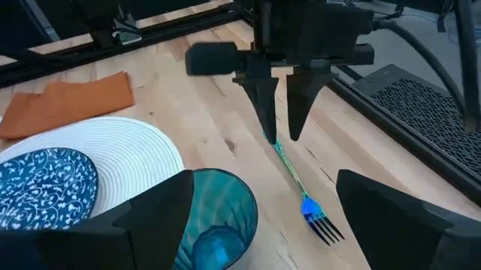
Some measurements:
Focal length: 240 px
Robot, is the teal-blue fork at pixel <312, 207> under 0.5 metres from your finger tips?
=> Yes.
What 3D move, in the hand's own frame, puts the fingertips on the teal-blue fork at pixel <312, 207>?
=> 0.077 metres right, 0.135 metres down, 0.158 metres forward.
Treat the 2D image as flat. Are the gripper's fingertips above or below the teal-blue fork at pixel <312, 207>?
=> Above.
